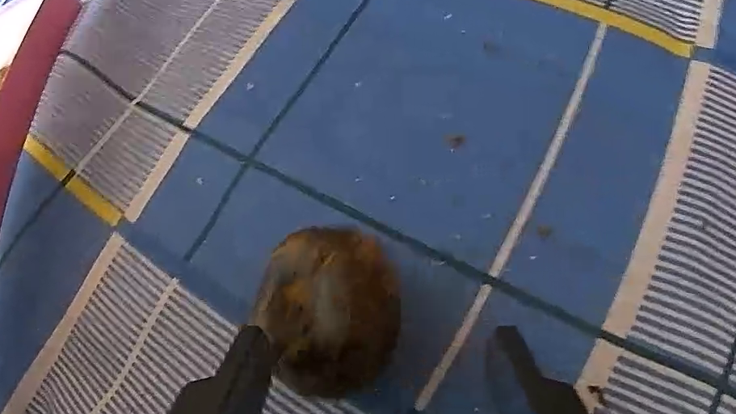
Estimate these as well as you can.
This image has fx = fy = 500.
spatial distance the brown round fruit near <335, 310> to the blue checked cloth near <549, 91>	4in.
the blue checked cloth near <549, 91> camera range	6in.
